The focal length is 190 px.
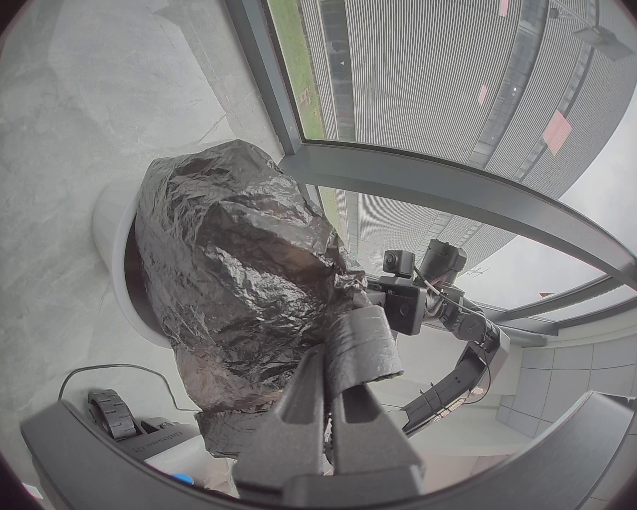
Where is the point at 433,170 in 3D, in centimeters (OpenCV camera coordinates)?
(35.6, -26.0, 50.2)

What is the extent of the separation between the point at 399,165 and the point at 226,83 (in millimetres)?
522

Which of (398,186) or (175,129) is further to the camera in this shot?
(398,186)

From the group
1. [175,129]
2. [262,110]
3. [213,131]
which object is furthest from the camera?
[262,110]

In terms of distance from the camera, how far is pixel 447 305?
9.78 inches

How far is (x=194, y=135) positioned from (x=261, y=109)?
235 millimetres

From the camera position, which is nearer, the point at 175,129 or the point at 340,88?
the point at 175,129

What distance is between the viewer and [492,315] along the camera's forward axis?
5.052 ft

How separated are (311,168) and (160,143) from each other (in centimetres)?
43.0

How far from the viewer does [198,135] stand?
32.2 cm

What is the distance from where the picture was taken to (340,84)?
409mm

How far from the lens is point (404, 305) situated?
0.602 ft

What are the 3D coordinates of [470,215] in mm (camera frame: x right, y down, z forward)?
(462, -118, 477)

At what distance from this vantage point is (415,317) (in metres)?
0.175

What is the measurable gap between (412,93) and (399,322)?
1.737 ft

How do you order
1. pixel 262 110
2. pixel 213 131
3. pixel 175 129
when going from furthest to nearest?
pixel 262 110 > pixel 213 131 > pixel 175 129

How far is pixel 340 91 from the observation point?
0.430m

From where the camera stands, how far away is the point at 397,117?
440 millimetres

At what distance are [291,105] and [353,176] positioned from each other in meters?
0.306

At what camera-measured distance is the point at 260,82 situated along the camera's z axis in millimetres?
388

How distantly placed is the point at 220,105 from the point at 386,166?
1.580 feet

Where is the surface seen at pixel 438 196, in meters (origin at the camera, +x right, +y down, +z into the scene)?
(0.346, -0.165, 0.479)
